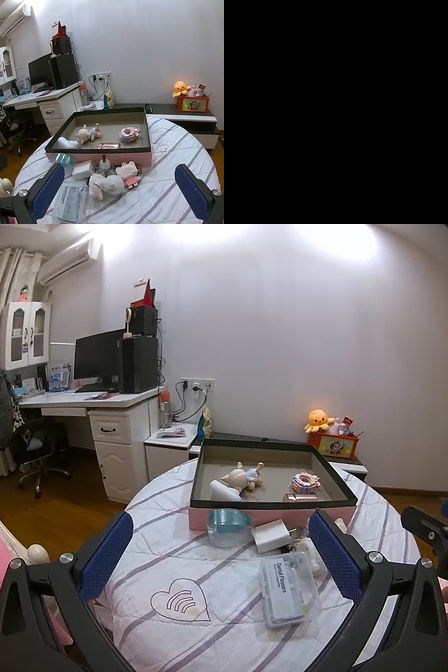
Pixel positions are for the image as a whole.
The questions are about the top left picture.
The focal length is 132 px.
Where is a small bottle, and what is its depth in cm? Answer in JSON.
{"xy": [104, 165], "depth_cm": 25.9}
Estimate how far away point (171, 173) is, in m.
0.270
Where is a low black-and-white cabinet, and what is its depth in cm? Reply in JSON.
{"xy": [191, 118], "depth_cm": 107.1}
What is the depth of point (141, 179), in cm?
27.2
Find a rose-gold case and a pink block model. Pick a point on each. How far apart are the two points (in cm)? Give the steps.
Rose-gold case: at (108, 146), depth ≈ 31.3 cm
Pink block model: at (129, 134), depth ≈ 37.8 cm
Difference in the image plane ≈ 6.2 cm
Depth difference = 37.8 - 31.3 = 6.5 cm
Straight-line distance = sqrt(difference in the image plane^2 + depth difference^2) = sqrt(6.2^2 + 6.5^2) = 9.0 cm
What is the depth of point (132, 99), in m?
1.501
